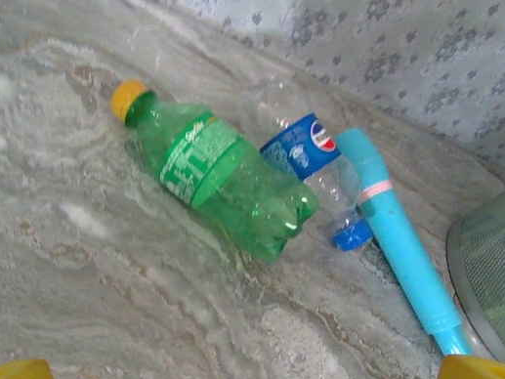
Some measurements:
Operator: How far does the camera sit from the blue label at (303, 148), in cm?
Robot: 29.7 centimetres.
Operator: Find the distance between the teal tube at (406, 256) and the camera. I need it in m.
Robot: 0.340 metres.
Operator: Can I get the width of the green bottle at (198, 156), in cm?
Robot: 6.0 centimetres.
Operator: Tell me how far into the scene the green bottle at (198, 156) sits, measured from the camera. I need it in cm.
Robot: 24.2 centimetres.
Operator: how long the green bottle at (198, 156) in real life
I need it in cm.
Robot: 15.8 centimetres.
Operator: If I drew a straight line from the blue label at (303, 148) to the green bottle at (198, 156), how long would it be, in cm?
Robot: 9.5 centimetres.
